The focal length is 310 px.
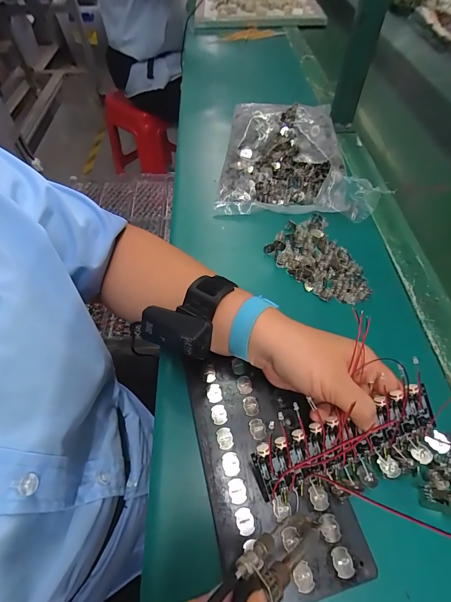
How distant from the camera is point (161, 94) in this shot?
49.78 inches

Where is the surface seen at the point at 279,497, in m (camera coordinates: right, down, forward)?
(0.043, 0.159, 0.253)

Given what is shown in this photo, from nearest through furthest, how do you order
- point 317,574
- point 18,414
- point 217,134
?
point 18,414 → point 317,574 → point 217,134

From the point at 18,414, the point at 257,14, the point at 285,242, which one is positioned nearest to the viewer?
the point at 18,414

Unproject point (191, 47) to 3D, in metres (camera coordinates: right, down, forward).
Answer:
(-0.123, -0.909, 1.120)

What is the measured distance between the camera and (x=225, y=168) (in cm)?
50.3

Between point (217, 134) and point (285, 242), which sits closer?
point (285, 242)

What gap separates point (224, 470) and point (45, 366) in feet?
0.55

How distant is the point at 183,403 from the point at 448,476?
9.70 inches

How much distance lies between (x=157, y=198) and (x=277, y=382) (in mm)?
794

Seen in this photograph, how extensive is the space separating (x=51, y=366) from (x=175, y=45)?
140.0cm

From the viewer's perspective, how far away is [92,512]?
243 millimetres

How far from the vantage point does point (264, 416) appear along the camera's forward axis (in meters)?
0.29

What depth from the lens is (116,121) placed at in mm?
1469

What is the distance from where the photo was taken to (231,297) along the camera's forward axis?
11.54 inches

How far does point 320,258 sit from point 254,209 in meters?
0.13

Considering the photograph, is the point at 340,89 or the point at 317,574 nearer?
the point at 317,574

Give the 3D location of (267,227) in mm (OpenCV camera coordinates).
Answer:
(61, -107, 456)

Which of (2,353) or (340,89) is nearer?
(2,353)

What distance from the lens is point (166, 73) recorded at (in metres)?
1.23

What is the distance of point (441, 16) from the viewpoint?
840 mm

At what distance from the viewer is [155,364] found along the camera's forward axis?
21.84 inches

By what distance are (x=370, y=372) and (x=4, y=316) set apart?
0.27 m
